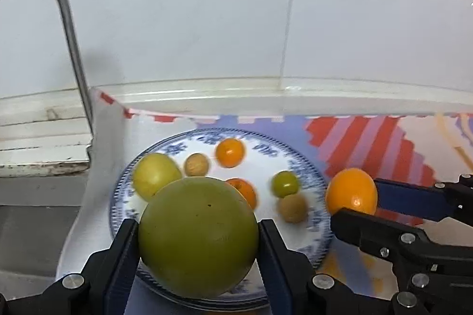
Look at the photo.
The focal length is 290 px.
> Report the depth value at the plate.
238mm
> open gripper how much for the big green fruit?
44mm
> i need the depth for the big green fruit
93mm
